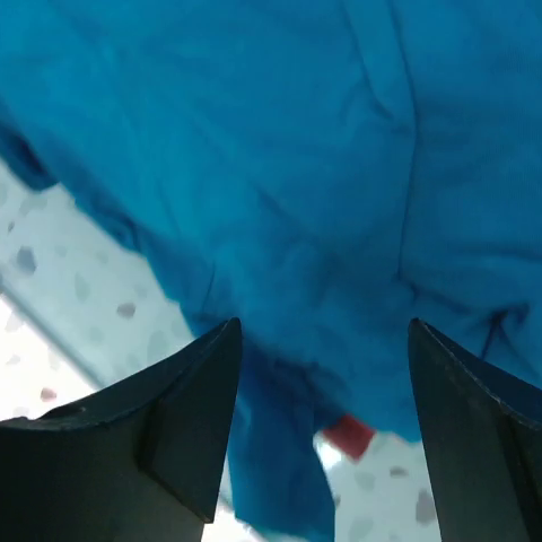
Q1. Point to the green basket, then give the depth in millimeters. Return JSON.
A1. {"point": null, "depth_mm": null}

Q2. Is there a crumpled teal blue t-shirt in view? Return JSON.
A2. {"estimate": true}

